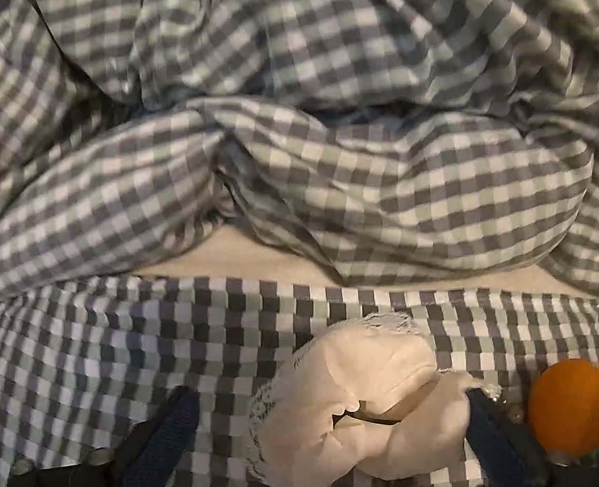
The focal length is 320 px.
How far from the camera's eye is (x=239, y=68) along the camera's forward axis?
0.529 feet

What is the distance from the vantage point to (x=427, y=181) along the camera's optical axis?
0.559 feet

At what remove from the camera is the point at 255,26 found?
5.66 inches

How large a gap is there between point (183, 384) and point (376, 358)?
9.8 centimetres

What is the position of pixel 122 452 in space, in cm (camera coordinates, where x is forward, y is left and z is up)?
(6.0, 4.7, -5.0)

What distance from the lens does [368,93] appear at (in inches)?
6.32

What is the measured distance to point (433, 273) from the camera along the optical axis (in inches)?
7.04

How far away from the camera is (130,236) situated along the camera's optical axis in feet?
0.540

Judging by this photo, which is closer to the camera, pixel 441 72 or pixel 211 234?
pixel 441 72

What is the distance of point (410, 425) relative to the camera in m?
0.093

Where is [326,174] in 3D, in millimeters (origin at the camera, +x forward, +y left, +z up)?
(165, -13, 36)

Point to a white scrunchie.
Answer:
(356, 411)

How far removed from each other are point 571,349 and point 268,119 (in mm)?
233

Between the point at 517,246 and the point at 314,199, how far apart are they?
12.8 centimetres

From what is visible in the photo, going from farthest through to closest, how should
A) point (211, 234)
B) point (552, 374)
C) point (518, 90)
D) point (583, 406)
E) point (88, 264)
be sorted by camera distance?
1. point (211, 234)
2. point (88, 264)
3. point (518, 90)
4. point (552, 374)
5. point (583, 406)

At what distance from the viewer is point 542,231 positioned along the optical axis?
0.165m

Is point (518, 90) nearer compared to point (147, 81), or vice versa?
point (518, 90)

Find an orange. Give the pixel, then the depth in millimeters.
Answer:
[570,406], 97 millimeters

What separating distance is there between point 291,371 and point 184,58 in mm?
172
